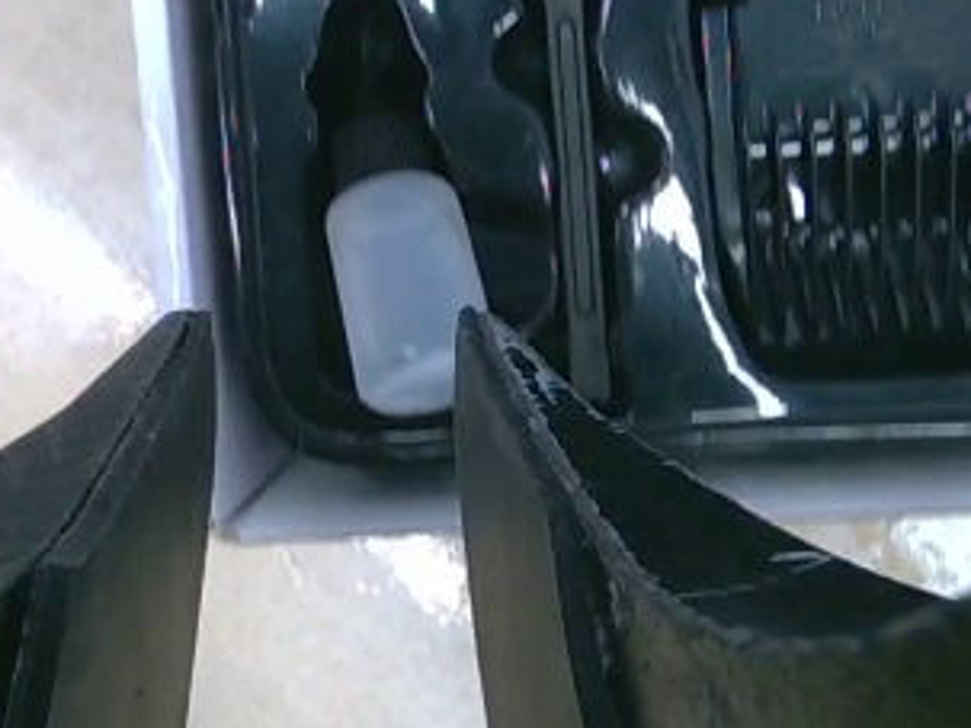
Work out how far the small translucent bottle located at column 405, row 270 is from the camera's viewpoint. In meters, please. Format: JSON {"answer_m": 0.190}
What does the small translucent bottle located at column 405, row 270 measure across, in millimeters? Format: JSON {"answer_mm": 21}
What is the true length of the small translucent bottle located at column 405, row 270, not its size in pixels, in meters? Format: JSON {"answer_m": 0.045}
